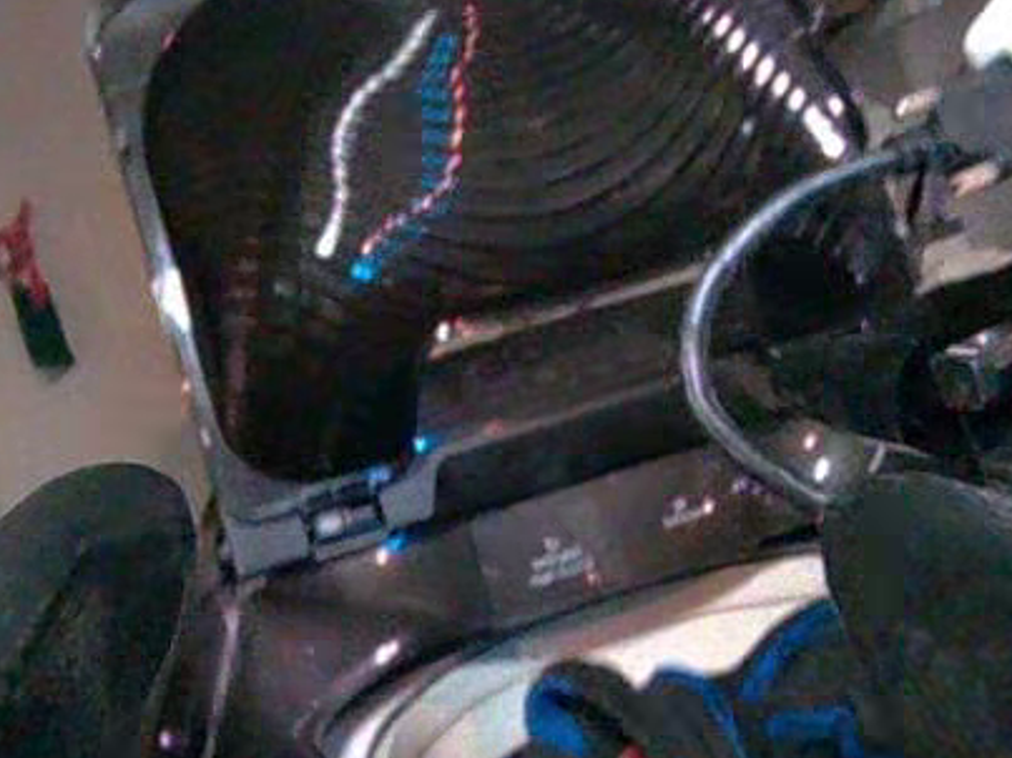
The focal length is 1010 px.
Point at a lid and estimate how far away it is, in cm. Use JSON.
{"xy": [430, 111], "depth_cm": 58.5}
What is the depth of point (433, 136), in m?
0.584
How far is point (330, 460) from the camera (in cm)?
61.1
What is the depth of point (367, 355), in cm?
58.8
